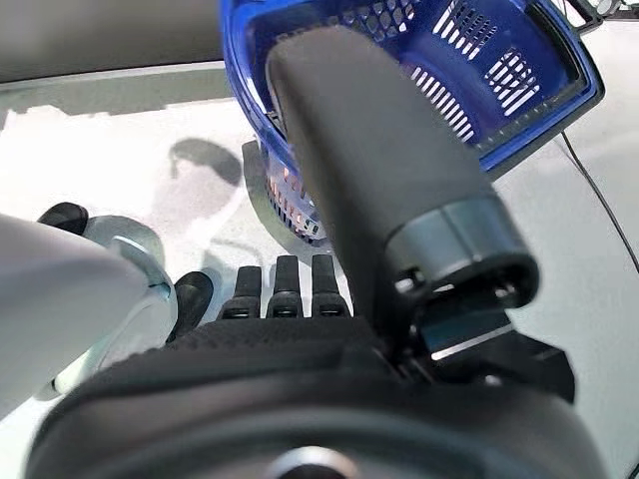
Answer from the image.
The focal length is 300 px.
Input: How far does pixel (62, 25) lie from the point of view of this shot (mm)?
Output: about 495 mm
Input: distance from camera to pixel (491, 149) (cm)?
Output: about 32.8 cm
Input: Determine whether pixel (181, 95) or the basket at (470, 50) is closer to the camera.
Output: the basket at (470, 50)
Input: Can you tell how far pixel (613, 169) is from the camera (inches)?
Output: about 32.6 in
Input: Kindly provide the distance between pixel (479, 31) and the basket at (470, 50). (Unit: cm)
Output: about 2.9 cm
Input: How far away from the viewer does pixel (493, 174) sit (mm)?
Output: about 327 mm
